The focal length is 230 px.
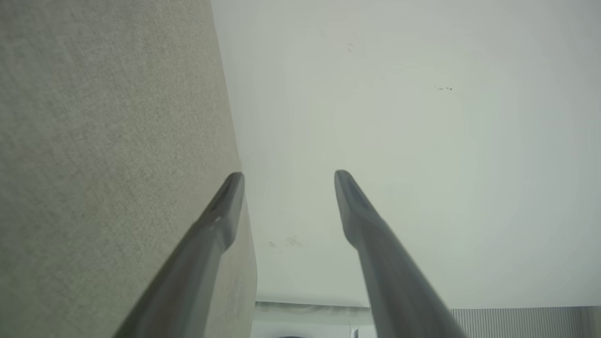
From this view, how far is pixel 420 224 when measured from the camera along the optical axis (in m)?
0.86

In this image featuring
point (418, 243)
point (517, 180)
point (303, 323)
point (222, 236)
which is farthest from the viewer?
point (303, 323)

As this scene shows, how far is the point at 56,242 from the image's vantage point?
120 millimetres

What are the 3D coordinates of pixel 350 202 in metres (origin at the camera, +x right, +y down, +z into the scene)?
(0.019, 0.015, 0.085)

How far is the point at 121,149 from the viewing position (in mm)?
160

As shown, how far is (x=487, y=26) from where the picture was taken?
50.4cm

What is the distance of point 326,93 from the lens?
1.992 feet

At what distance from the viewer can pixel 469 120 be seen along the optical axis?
632 millimetres

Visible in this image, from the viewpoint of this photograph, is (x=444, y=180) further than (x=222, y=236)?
Yes

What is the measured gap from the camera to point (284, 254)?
39.44 inches

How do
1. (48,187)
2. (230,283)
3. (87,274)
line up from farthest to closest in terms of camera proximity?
(230,283) > (87,274) > (48,187)

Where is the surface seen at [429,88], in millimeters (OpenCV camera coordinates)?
(341, -190, 589)

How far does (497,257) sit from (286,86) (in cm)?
111.7

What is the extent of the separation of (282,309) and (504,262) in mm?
1083

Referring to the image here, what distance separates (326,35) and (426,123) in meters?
0.37

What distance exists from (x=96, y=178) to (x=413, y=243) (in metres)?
1.04

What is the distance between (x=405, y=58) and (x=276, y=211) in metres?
0.64

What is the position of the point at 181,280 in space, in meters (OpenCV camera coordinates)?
(-0.031, 0.032, 0.061)

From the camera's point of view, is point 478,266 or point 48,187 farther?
point 478,266

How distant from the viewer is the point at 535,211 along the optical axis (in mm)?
810

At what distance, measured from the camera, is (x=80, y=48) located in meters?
0.13

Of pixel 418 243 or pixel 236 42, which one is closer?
pixel 236 42

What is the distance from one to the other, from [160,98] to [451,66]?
64.1cm
